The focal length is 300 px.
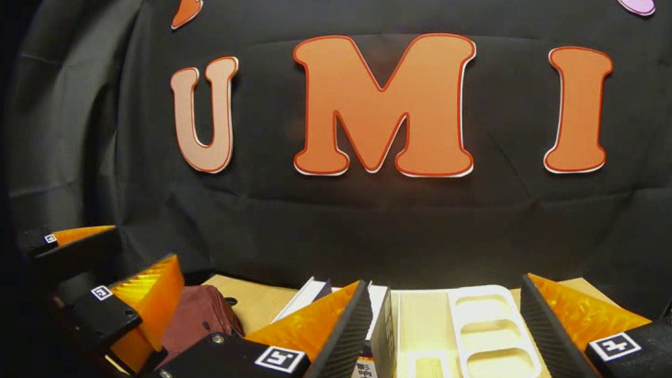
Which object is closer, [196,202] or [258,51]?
[258,51]

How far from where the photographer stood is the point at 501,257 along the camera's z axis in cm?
56.1

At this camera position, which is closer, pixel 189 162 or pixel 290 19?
pixel 290 19

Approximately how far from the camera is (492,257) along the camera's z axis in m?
0.568

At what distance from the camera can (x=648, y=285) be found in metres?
0.445

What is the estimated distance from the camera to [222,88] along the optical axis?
0.623 meters

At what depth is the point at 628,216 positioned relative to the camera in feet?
1.413

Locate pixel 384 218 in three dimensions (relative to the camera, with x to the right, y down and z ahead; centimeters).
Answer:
(9.8, 6.9, 59.9)

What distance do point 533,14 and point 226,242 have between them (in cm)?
92.3

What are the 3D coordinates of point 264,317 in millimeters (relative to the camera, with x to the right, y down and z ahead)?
(-202, 357, 661)

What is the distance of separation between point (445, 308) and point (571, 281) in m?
0.417

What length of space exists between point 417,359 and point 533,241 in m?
0.374

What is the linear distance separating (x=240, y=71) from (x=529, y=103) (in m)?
0.621

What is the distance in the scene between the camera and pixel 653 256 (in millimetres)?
421

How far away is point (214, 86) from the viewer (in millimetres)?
627

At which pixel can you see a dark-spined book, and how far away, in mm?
[378,358], 303 mm

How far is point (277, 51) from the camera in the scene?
56.4 cm
